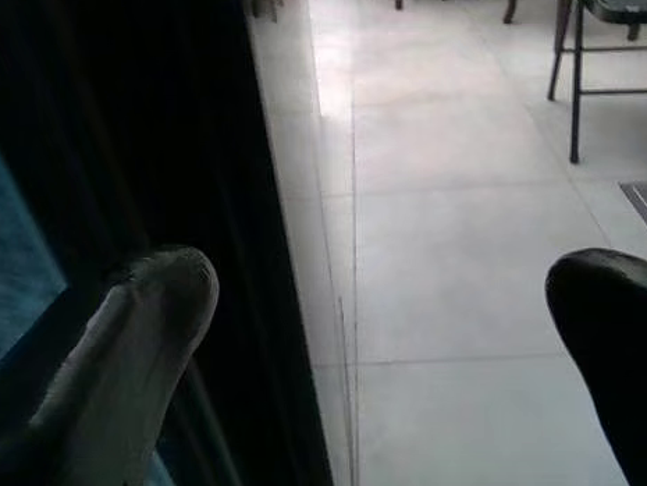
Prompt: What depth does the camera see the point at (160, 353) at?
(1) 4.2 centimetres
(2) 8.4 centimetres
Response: 2

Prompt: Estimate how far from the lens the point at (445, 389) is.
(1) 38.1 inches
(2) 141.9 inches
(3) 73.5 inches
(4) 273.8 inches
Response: 1

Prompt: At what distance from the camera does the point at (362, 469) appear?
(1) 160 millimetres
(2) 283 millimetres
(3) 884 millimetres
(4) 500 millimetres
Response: 3

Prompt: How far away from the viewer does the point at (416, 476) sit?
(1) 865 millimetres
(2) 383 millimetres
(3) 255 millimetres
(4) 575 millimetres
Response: 1

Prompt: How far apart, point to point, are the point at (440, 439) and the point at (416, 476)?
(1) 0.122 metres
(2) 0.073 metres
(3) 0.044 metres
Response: 2

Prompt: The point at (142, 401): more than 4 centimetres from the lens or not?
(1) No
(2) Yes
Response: 2

